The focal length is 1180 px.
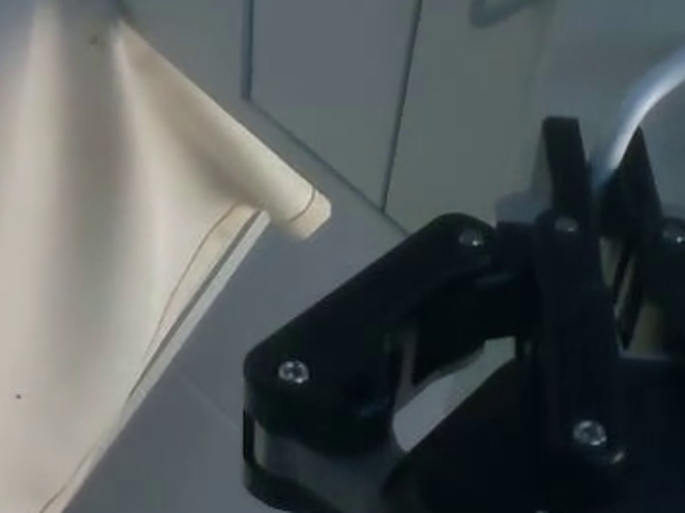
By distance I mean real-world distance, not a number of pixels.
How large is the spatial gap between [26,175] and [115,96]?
0.055 metres

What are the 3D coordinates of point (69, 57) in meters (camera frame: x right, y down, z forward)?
(-0.115, -0.084, 0.524)

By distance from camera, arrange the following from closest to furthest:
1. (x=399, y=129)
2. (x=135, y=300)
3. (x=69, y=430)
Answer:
(x=399, y=129)
(x=135, y=300)
(x=69, y=430)

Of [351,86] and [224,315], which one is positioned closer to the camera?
[351,86]

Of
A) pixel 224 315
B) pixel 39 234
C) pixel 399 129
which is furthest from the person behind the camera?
pixel 224 315

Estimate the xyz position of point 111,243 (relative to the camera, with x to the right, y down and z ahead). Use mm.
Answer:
(-118, -6, 620)

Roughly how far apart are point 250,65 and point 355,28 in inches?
2.89

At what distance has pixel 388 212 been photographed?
0.446m

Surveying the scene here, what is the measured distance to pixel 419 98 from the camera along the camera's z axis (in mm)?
398

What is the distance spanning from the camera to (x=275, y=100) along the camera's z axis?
46.8 centimetres

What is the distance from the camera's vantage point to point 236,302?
4.809 ft

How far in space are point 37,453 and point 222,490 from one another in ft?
2.437

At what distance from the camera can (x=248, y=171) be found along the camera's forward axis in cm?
63.4

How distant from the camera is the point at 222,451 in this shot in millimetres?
1456

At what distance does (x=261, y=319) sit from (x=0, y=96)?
0.946 meters

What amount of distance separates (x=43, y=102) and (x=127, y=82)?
0.037m

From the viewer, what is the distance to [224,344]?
1469 mm

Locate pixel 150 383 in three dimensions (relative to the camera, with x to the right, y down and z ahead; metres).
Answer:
(-0.123, 0.082, 0.769)

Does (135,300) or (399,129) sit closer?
(399,129)

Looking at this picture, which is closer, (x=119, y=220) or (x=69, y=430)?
(x=119, y=220)

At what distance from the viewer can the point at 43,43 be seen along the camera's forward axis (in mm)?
511

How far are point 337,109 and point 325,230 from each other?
3.208ft

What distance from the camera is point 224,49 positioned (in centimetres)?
47.4
